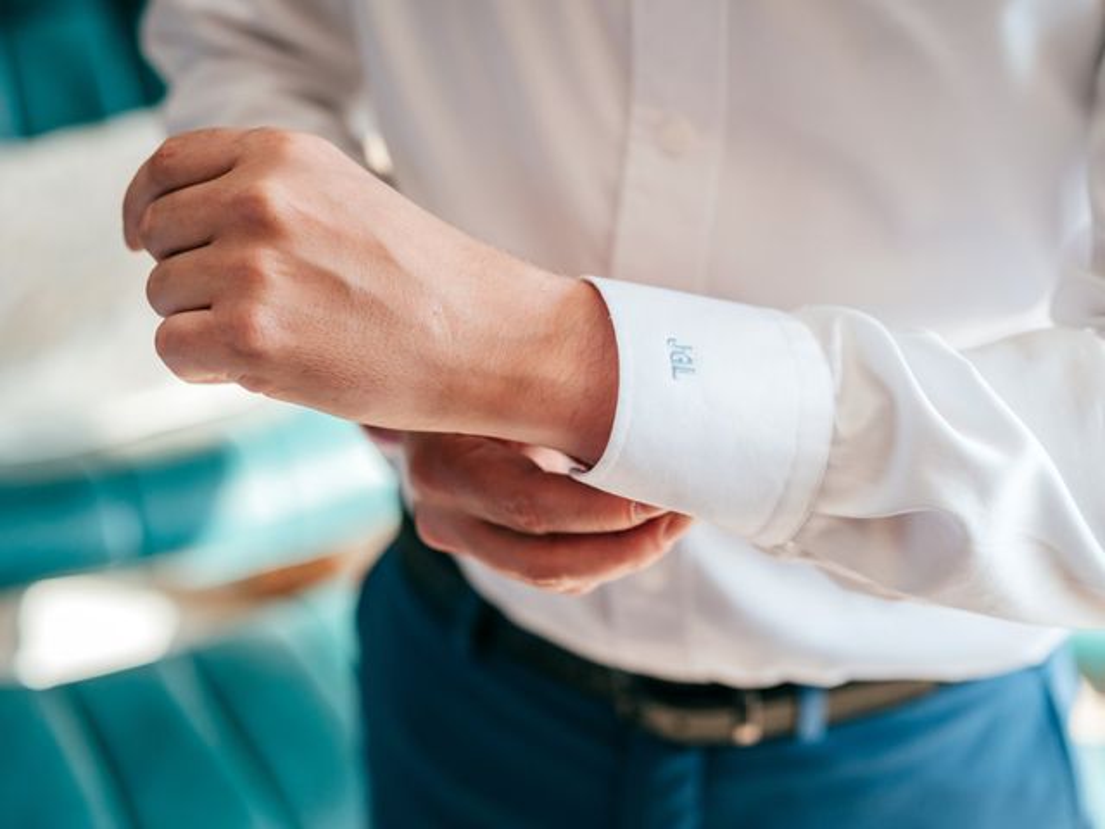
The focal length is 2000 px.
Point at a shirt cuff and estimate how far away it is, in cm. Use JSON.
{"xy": [717, 411], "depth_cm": 65.0}
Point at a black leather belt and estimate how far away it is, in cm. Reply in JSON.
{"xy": [639, 691], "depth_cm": 84.1}
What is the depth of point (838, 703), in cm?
83.2
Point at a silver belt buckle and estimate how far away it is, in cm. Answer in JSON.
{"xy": [707, 722], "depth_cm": 83.2}
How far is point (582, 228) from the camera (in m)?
0.771
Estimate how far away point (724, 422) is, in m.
0.651
